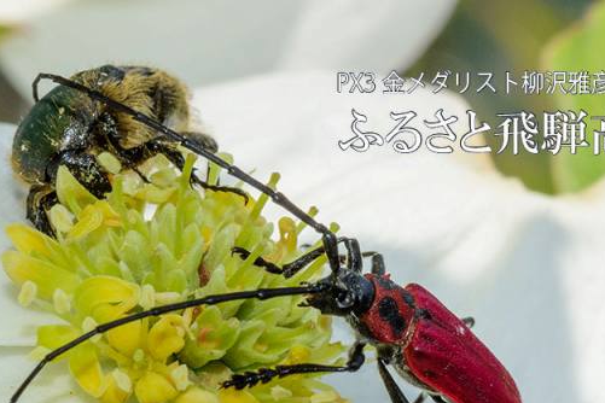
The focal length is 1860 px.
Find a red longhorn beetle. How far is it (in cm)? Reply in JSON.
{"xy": [373, 325], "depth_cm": 11.3}
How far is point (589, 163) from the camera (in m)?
0.15
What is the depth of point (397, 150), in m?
0.14
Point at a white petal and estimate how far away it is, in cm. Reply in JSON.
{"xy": [565, 303], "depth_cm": 13.2}
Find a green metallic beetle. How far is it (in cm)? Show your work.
Location: (98, 133)
Opposite edges: (13, 167), (187, 99)
Size in the image = sqrt((187 - 13)^2 + (167 - 99)^2) = 187 px
Real size ≈ 1.2 cm
Distance = focal length * real size / size in the image = 1860 * 1.2 / 187 = 11.9 cm
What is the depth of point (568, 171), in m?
0.15
